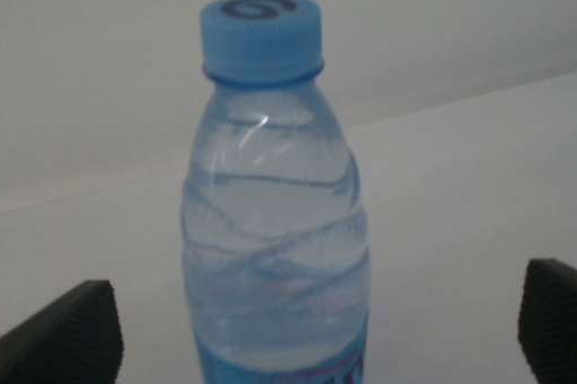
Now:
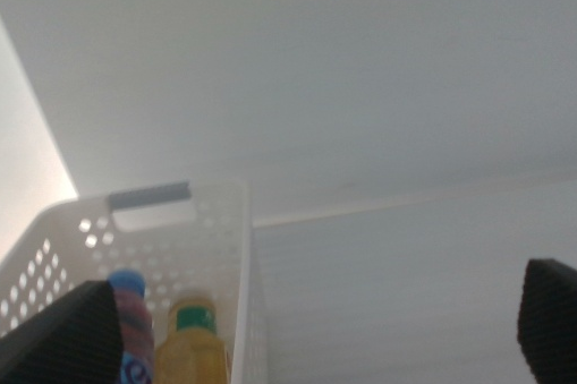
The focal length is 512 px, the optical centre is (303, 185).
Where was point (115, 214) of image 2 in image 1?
out of view
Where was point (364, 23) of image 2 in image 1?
out of view
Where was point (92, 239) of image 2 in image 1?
out of view
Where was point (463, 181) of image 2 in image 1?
[121, 157]
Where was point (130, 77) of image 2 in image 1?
out of view
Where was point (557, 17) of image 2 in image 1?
out of view
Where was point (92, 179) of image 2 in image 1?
out of view
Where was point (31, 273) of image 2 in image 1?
out of view
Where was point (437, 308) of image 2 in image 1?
out of view
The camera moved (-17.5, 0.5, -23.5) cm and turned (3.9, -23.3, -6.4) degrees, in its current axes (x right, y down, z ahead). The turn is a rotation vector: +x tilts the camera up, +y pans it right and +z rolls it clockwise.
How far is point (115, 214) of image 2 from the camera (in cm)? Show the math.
Match in image 1: out of view, so can't triangulate
Depth ≈ 45.5 cm
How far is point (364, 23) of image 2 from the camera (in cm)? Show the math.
Match in image 1: out of view, so can't triangulate
Depth ≈ 55.0 cm
